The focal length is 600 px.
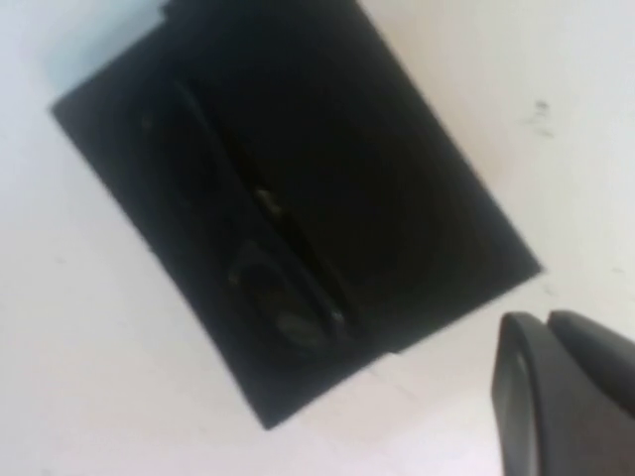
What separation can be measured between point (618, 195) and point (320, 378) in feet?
0.526

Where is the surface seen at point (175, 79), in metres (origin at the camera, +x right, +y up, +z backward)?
(-0.060, 0.073, -0.259)

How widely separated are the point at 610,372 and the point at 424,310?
145mm

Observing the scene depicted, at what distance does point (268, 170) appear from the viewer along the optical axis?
253 millimetres

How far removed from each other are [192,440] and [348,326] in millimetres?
119

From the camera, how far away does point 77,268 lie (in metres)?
0.308

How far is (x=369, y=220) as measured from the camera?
243mm

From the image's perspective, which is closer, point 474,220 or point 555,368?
point 555,368

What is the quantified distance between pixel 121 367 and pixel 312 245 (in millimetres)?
130

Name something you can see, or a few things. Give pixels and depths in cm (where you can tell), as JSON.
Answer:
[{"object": "case", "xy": [418, 197], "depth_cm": 23.9}, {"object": "glasses", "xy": [288, 302]}]

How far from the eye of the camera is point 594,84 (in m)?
0.275

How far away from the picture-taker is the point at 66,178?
0.310 metres

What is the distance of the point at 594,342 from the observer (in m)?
0.102

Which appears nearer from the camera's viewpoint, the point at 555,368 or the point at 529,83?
the point at 555,368

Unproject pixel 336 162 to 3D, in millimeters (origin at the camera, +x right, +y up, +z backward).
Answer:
(9, 36, -246)

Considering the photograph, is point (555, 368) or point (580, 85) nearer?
point (555, 368)

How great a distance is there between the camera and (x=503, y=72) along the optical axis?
28.3 cm

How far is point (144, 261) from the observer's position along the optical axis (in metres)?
0.305
